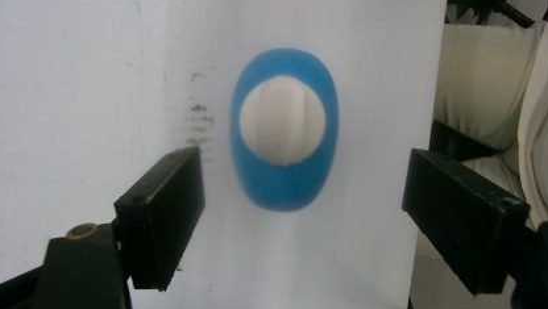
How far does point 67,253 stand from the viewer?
61mm

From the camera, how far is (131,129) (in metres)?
0.302

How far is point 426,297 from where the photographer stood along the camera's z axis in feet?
3.207

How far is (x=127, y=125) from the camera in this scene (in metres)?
0.302

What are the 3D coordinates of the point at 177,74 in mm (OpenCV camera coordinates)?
(-99, -83, 293)

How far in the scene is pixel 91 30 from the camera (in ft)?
0.959

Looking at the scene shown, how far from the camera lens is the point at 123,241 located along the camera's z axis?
0.237 ft

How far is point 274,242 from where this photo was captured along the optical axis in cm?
31.0

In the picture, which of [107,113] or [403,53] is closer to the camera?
[403,53]

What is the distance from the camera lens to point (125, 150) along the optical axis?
1.002 feet

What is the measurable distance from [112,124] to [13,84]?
0.374 ft

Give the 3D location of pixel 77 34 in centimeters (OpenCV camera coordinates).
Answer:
(-20.4, -12.4, 29.3)

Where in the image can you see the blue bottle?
(283, 129)

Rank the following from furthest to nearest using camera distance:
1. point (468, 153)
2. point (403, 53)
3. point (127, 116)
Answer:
point (468, 153)
point (127, 116)
point (403, 53)

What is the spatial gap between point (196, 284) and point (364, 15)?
0.336m

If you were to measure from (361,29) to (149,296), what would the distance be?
1.213ft

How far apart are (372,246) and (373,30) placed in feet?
0.731

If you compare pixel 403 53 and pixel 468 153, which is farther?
pixel 468 153
